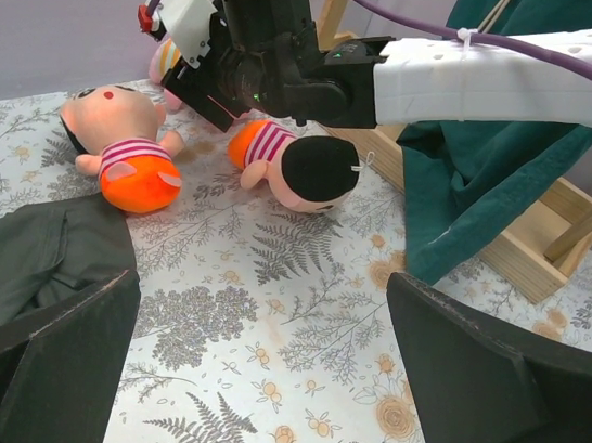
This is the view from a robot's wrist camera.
(1) From the camera's view, which side of the gripper is the doll at pixel (113, 122) on, left or right?
Solution: Left
(2) From the camera's view, is it false that the doll at pixel (113, 122) is to the right of the gripper?
Solution: Yes
